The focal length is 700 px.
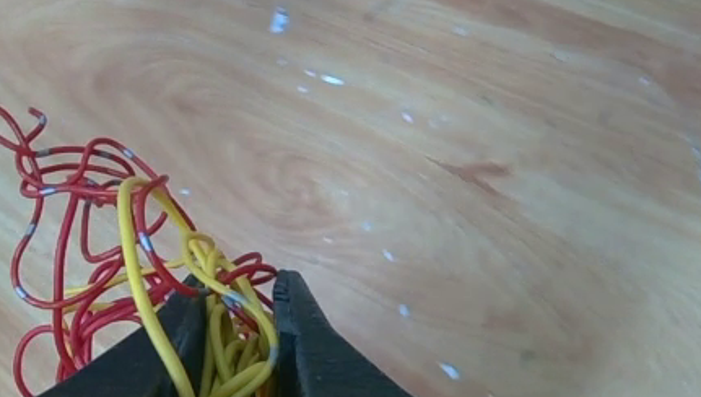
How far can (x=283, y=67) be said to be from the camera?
0.990 feet

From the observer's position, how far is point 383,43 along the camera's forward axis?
290 millimetres

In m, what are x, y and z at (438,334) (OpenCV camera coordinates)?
(0.029, 0.047, 0.246)

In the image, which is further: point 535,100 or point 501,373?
point 535,100

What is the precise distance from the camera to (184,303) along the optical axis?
0.118 meters

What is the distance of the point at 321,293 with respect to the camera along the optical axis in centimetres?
26.4

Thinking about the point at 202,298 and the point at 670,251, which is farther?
the point at 670,251

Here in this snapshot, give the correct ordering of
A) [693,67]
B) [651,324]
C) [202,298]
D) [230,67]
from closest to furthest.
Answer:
[202,298]
[651,324]
[693,67]
[230,67]

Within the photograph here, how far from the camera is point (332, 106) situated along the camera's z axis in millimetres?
288

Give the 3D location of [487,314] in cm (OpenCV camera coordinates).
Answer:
(4.5, 3.9, 24.3)

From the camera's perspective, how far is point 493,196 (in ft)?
0.839

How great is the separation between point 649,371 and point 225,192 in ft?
0.553

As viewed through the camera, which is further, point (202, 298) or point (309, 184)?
point (309, 184)

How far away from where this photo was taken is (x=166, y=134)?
31.0 centimetres

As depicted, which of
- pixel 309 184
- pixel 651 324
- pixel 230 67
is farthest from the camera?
pixel 230 67

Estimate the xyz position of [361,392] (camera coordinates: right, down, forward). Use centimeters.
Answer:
(0.1, 2.3, 8.2)

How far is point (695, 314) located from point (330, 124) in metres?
0.144

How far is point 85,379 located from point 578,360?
0.598 ft

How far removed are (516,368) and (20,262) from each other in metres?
0.227

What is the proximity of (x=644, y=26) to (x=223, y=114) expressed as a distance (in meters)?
0.168

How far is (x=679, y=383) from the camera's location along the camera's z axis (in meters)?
0.220

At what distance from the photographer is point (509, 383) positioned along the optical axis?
0.769 ft

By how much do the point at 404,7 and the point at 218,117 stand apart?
0.301 ft
